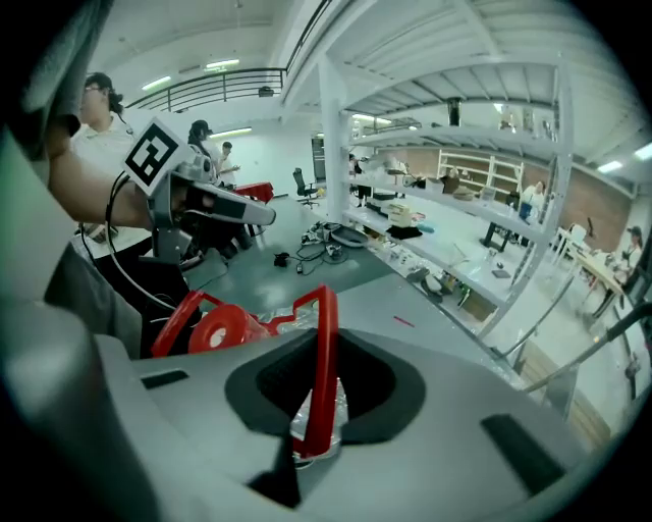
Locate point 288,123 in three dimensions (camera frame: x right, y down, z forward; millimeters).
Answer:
(-1294, -4327, 4077)

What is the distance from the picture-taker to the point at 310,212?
3.181 meters

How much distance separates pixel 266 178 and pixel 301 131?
204.0 cm

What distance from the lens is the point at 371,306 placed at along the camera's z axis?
0.836 meters

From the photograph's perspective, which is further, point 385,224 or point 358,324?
point 385,224

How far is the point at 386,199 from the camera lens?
1.805 meters

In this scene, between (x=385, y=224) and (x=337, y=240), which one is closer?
(x=385, y=224)

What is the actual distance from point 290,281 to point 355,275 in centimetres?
58.1

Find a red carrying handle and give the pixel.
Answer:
(327, 357)

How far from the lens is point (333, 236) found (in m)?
1.777

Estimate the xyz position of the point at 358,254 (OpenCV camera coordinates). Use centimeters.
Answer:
(32.8, -0.6, 165.0)

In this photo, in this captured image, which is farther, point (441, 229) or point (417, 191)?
point (441, 229)

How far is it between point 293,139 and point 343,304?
5621 millimetres

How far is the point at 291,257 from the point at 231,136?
4.886m

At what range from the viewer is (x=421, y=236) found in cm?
126.4

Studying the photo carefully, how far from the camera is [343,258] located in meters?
1.607

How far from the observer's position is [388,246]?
1941mm

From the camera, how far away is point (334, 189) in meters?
1.909
